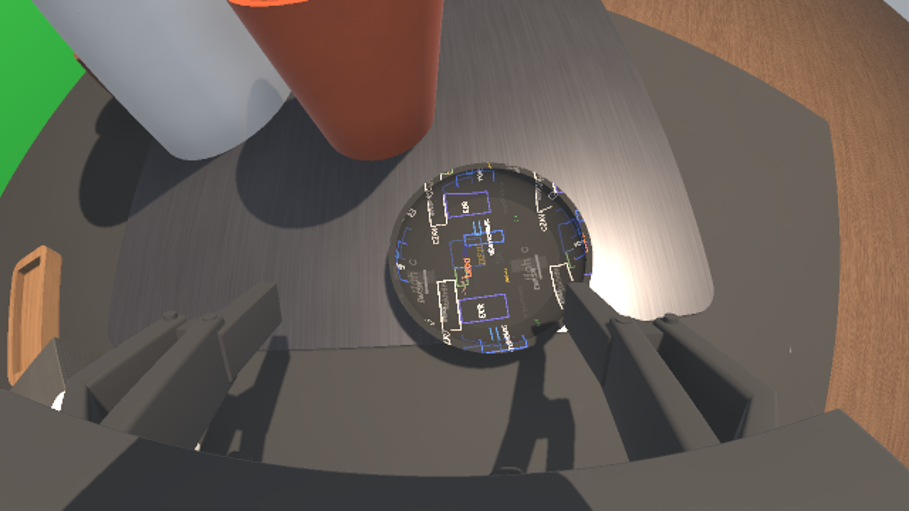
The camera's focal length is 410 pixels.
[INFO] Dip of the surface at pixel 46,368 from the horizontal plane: 0°
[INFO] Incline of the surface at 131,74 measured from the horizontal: 89°
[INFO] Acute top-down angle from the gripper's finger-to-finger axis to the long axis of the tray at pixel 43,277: 71°
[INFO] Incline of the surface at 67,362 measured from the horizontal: 89°
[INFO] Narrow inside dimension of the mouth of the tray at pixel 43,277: 3.7 cm
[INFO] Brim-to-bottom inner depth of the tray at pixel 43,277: 0.8 cm
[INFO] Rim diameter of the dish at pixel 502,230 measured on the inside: 8.1 cm
